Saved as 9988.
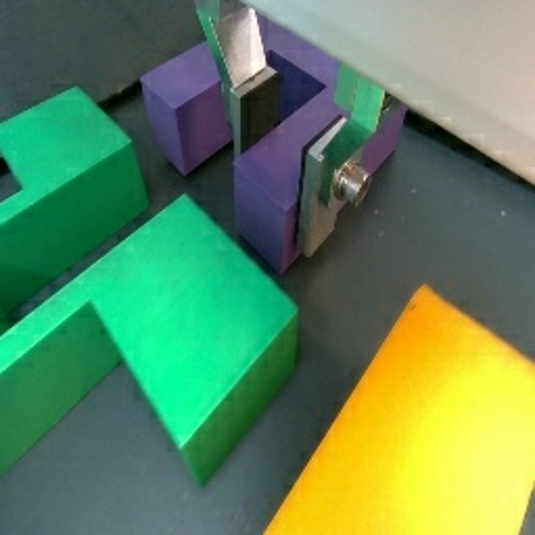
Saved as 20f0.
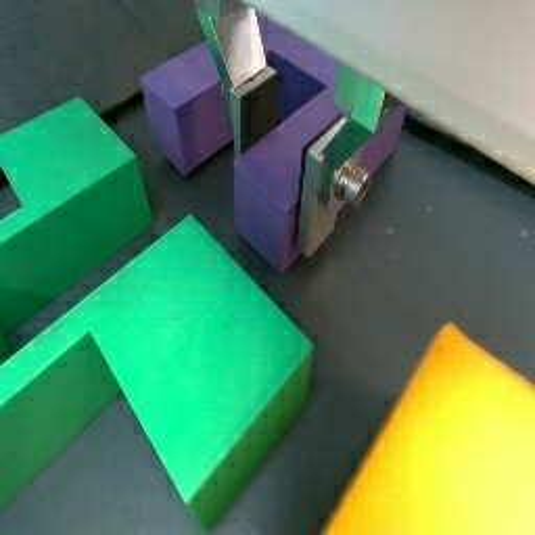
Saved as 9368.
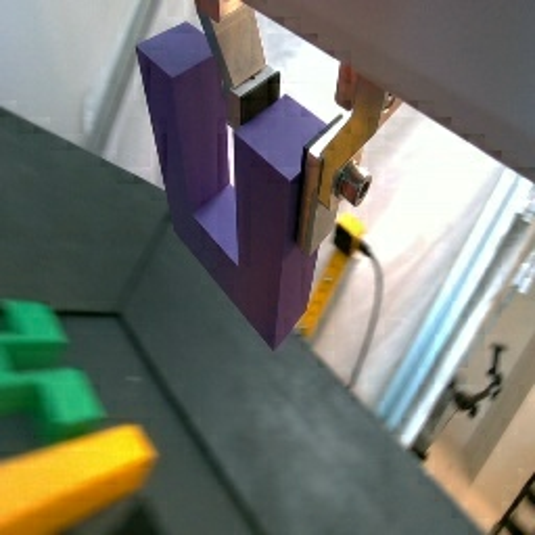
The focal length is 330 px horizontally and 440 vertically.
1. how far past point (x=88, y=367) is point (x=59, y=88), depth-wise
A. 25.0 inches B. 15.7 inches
B
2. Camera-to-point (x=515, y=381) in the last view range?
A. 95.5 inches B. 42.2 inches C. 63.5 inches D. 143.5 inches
A
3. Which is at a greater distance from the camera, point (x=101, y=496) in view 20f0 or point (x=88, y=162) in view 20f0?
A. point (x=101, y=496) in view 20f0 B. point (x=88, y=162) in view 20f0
B
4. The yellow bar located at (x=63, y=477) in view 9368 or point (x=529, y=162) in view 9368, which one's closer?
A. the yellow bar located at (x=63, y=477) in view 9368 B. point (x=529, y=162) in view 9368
B
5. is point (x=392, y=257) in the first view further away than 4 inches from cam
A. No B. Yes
B
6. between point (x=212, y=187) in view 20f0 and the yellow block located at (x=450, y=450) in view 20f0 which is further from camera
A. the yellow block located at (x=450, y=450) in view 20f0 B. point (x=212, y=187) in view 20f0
B
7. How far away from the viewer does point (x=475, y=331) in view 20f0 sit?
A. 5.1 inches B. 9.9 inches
A
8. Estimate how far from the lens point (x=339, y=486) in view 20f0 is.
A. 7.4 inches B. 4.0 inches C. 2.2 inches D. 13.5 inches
B
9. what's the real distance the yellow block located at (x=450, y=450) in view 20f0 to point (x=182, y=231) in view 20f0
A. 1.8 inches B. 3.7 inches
B
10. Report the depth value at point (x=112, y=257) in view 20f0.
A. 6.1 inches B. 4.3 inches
A
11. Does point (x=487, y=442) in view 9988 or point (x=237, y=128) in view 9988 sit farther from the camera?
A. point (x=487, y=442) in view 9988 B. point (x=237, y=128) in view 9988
B
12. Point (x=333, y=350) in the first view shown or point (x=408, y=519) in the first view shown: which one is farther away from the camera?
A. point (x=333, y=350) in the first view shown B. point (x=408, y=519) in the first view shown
A
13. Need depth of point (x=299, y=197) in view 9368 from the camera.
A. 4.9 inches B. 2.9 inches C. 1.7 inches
A
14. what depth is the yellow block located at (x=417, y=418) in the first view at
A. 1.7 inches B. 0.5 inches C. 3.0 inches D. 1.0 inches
C
